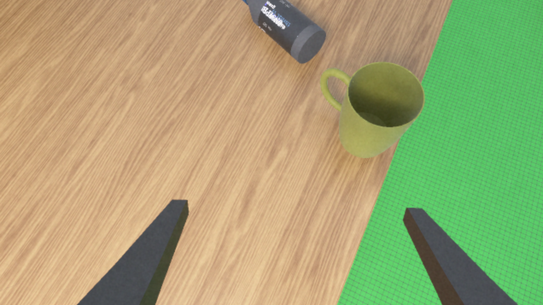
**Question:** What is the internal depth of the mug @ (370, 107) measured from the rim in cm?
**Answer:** 10.3

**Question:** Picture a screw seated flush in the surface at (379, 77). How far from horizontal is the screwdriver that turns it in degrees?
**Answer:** 1

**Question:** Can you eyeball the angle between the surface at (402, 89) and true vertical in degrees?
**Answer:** 1

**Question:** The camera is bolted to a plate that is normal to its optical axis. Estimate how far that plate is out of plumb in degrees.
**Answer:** 68

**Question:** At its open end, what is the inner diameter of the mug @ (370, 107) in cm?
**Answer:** 8.1

